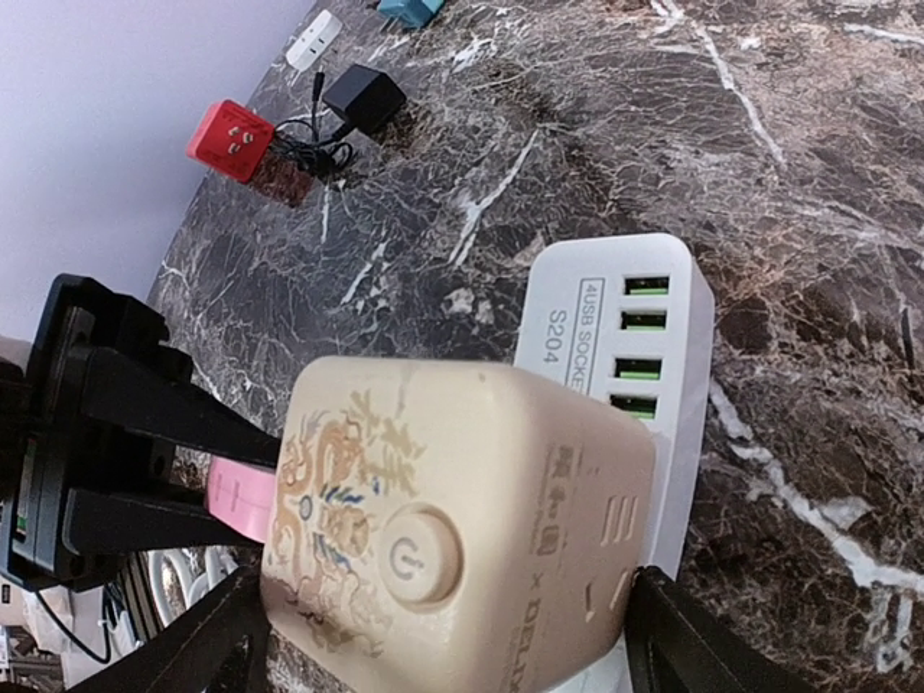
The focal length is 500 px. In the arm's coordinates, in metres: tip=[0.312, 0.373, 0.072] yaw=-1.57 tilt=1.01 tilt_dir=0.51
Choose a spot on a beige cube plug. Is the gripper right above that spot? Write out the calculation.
Beige cube plug: pixel (459, 511)
Going straight down, the gripper lands at: (450, 599)
Offset right in the picture ≈ 0.028 m
Offset up in the picture ≈ 0.017 m
Picture right, in the arm's axes = (cos(yaw), sin(yaw)) = (cos(-1.57), sin(-1.57)) = (0.001, -1.000)
Picture up, in the arm's axes = (-sin(yaw), cos(yaw)) = (1.000, 0.001)
Move = offset right × picture right + offset up × picture up = 0.028 × (0.001, -1.000) + 0.017 × (1.000, 0.001) = (0.017, -0.028) m
New position = tip + move = (0.312, 0.373) + (0.017, -0.028) = (0.329, 0.345) m
Distance to move = √(0.017² + (-0.028)²) = 0.033 m
Lined up (within 0.02 m)? 0.033 ≥ 0.02, so no
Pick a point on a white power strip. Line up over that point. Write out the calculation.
White power strip: pixel (621, 306)
Going straight down, the gripper lands at: (450, 599)
Offset right in the picture ≈ 0.033 m
Offset up in the picture ≈ 0.069 m
Picture right, in the arm's axes = (cos(yaw), sin(yaw)) = (cos(-1.57), sin(-1.57)) = (0.001, -1.000)
Picture up, in the arm's axes = (-sin(yaw), cos(yaw)) = (1.000, 0.001)
Move = offset right × picture right + offset up × picture up = 0.033 × (0.001, -1.000) + 0.069 × (1.000, 0.001) = (0.069, -0.033) m
New position = tip + move = (0.312, 0.373) + (0.069, -0.033) = (0.381, 0.340) m
Distance to move = √(0.069² + (-0.033)²) = 0.076 m
Lined up before moving (within 0.02 m)? 0.076 ≥ 0.02, so no
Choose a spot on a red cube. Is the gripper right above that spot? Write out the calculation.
Red cube: pixel (233, 137)
Going straight down, the gripper lands at: (450, 599)
Offset right in the picture ≈ -0.263 m
Offset up in the picture ≈ 0.331 m
Picture right, in the arm's axes = (cos(yaw), sin(yaw)) = (cos(-1.57), sin(-1.57)) = (0.001, -1.000)
Picture up, in the arm's axes = (-sin(yaw), cos(yaw)) = (1.000, 0.001)
Move = offset right × picture right + offset up × picture up = -0.263 × (0.001, -1.000) + 0.331 × (1.000, 0.001) = (0.331, 0.263) m
New position = tip + move = (0.312, 0.373) + (0.331, 0.263) = (0.643, 0.636) m
Distance to move = √(0.331² + 0.263²) = 0.423 m
Lined up (within 0.02 m)? 0.423 ≥ 0.02, so no
